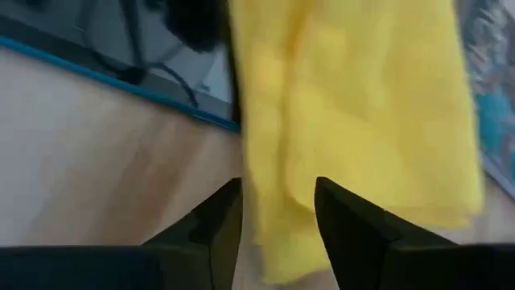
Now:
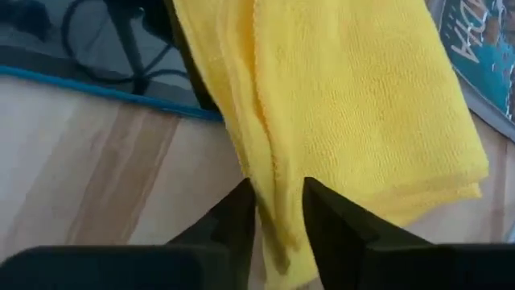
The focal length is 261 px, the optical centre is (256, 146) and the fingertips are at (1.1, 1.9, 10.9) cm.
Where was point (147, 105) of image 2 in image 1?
[175, 108]
